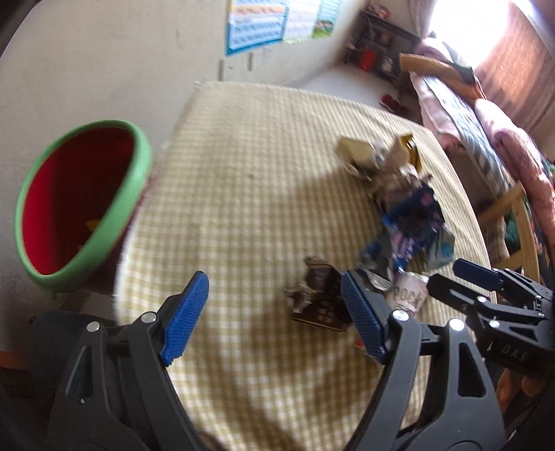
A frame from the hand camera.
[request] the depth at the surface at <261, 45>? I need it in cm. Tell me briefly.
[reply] In camera coordinates, the surface at <261, 45> has a depth of 65.8 cm.
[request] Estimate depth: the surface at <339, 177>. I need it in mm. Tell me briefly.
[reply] The distance from the camera to the surface at <339, 177> is 257 mm.
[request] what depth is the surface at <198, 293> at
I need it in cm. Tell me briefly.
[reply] Looking through the camera, the surface at <198, 293> is about 9.9 cm away.
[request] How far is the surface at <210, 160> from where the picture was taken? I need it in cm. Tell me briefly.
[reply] The camera sees the surface at <210, 160> at a depth of 23.8 cm.
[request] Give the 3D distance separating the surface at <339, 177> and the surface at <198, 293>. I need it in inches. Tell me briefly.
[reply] Measured point to point, the surface at <339, 177> and the surface at <198, 293> are 8.5 in apart.
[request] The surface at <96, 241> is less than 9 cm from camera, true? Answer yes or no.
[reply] no
